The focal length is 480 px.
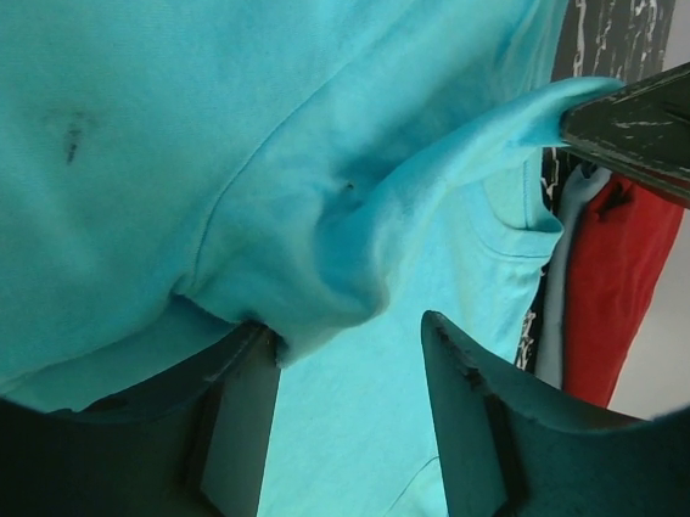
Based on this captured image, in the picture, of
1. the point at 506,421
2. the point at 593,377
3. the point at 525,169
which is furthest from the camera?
the point at 593,377

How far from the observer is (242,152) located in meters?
0.124

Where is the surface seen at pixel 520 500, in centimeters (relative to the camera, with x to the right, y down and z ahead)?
(2.3, 3.2, 6.2)

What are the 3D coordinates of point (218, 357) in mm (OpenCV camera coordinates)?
(-27, 21, 101)

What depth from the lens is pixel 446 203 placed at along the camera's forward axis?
0.205m

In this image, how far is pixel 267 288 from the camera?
0.132 meters

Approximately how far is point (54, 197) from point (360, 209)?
83 mm

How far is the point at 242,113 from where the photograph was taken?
0.120m

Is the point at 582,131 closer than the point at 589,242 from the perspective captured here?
Yes

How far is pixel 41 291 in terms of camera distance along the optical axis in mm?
99

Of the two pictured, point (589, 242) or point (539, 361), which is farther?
point (539, 361)

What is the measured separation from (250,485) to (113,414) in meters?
0.052

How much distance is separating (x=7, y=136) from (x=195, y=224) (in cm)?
4.2

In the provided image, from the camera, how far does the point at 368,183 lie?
0.159 metres

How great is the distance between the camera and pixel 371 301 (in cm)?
14.1

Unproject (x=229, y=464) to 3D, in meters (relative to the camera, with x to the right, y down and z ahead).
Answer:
(-0.022, 0.040, 0.092)

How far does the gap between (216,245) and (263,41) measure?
0.172 ft

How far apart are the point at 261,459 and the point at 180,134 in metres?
0.082

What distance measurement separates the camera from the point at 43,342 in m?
0.102

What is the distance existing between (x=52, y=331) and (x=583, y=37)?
0.306 m

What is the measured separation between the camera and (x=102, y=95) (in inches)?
3.82

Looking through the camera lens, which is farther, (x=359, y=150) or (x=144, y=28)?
(x=359, y=150)

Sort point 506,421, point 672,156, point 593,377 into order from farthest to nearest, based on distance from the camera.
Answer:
point 593,377
point 672,156
point 506,421
